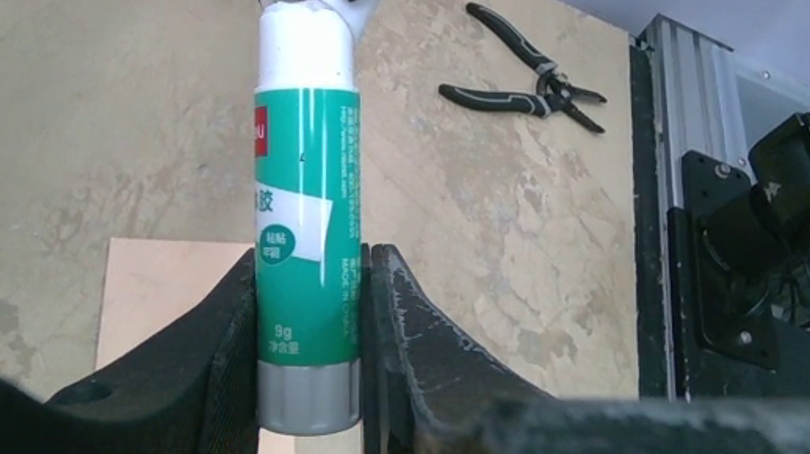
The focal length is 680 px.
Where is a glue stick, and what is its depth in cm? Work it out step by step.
Position in the image: (309, 100)
Endpoints: (255, 170), (358, 175)
Size in pixels = √((358 - 255)² + (175 - 170)²) = 103 px
True size ≈ 1.8 cm
Distance from the camera = focal length × true size / size in pixels = 680 × 1.8 / 103 = 11.9 cm
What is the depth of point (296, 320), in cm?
9.9
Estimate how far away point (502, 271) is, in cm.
50.3
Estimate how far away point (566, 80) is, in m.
0.642
